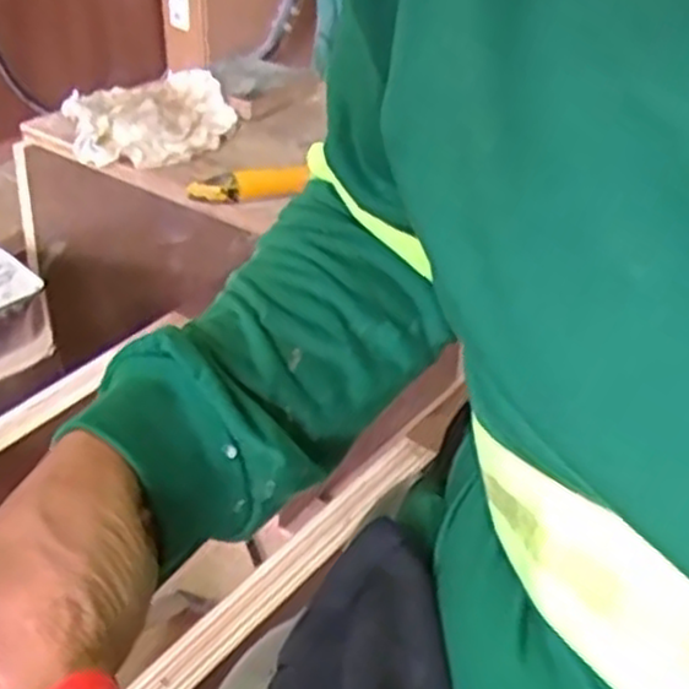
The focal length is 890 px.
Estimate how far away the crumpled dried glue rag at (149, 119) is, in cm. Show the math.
Edge pixels: (73, 147), (238, 116)
True size ~ 16.2 cm
Size in pixels = sqrt((238 - 73)**2 + (147 - 116)**2) = 168 px
Depth = focal length * true size / size in pixels = 890 * 16.2 / 168 = 85.8 cm
